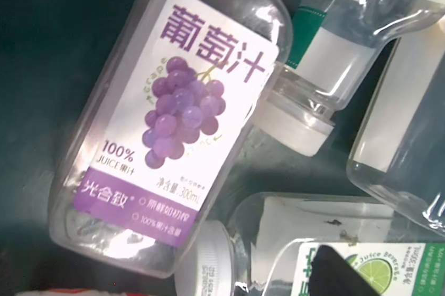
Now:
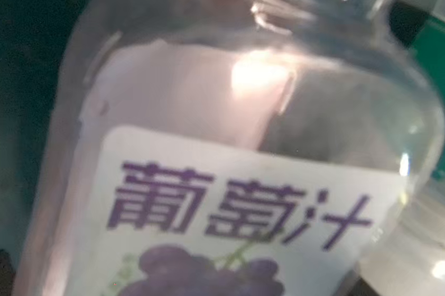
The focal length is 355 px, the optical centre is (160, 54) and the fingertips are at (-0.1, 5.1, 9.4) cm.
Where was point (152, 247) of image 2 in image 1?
[174, 56]
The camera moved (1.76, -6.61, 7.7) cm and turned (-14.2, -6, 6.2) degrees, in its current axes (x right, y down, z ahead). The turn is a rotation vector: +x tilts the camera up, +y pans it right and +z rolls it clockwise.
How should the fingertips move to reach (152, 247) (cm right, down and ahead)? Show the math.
Same point in image 1: (174, 56)
Lens distortion: small
Without the rotation = (174, 56) rotated by (14.2, 6, -6.2) degrees = (208, -38)
Parallax in y = -38 - 247 = -285 px
Pixels from centre = -38 - 54 = -92 px
Depth = (focal length * move down - pixels from centre * move ahead) / parallax = (355 * (-6.61) - (-92) * 7.7) / (-285) = (-2346.55 - (-708.4)) / (-285) = -1638.15 / (-285) = 5.7 cm
Right of the camera ≈ -0.1 cm
Down from the camera ≈ 2.9 cm
From the fingertips = (right, down, depth) - fingertips = (-0.1, 2.9, 5.7) - (-0.1, 5.1, 9.4) = (0.0, -2.2, -3.7) cm
If I closed now, would that point be between the fingertips? no
